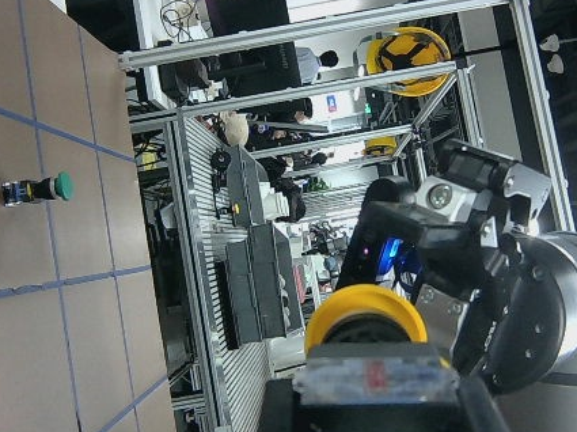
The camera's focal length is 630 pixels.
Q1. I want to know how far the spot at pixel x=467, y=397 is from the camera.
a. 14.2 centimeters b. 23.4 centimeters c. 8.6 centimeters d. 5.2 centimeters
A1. a. 14.2 centimeters

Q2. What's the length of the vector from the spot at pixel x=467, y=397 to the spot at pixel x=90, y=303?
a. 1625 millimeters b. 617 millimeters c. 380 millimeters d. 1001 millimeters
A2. d. 1001 millimeters

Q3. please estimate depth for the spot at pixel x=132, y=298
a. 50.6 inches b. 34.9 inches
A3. a. 50.6 inches

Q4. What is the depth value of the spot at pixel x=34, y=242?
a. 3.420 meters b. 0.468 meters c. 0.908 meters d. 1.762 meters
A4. c. 0.908 meters

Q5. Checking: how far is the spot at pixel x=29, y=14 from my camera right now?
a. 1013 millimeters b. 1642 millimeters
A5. a. 1013 millimeters

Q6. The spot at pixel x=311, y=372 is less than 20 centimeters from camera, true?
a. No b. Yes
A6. b. Yes

